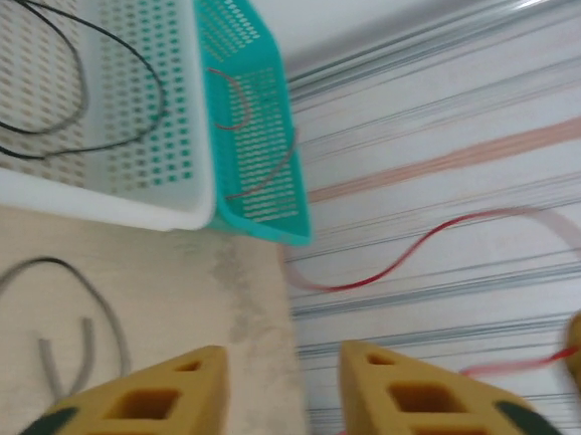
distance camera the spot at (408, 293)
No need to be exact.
Roughly 71 cm.
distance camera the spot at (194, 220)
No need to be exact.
Roughly 31 cm.
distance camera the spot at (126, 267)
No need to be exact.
Roughly 37 cm.
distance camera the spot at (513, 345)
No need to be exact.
Roughly 64 cm.
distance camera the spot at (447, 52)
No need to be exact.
Roughly 75 cm.
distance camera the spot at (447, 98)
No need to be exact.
Roughly 74 cm.
